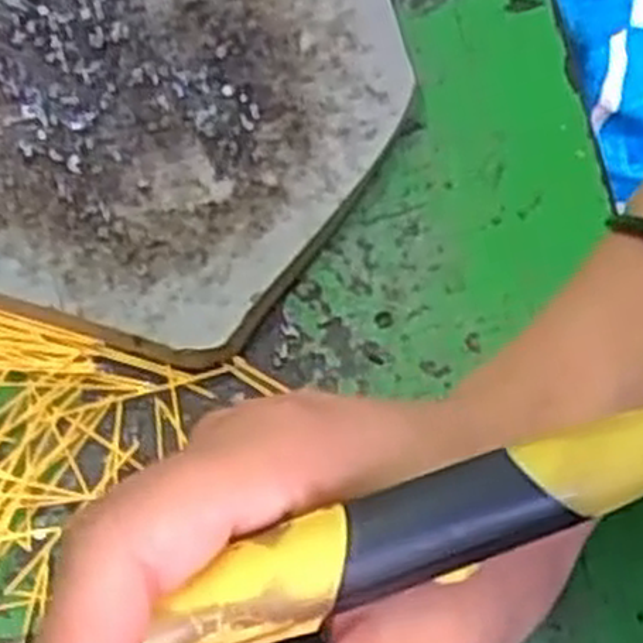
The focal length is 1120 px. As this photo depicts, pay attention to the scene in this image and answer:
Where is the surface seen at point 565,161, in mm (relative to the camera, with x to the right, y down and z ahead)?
(79, -51, 374)

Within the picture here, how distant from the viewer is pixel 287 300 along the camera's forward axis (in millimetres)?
334

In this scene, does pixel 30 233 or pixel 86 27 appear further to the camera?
pixel 86 27

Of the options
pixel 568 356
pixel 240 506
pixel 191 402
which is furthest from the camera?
pixel 191 402

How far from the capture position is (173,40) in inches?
15.11

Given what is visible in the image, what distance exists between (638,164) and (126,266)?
61.8 cm

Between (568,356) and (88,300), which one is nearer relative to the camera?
(568,356)

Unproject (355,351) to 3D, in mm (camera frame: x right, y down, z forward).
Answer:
(10, 9, 325)

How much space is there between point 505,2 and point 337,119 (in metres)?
0.097

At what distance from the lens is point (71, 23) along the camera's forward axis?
0.385 m

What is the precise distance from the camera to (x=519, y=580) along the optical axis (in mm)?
210

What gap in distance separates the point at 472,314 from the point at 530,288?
2.1 centimetres

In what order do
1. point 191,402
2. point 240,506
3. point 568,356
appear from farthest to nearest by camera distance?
point 191,402 > point 568,356 > point 240,506

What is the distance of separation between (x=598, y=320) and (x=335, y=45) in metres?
0.156

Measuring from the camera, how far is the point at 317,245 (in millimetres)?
337

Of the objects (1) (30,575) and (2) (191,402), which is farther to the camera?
(2) (191,402)

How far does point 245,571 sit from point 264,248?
0.153m

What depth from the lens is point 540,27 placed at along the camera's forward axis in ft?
1.358

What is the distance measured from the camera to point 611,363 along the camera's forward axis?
255 millimetres

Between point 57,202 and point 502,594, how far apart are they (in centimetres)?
19.3

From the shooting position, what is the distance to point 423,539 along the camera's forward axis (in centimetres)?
19.6

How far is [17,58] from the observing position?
37.7 centimetres

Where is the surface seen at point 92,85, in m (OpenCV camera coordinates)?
(-0.074, -0.075, 0.368)
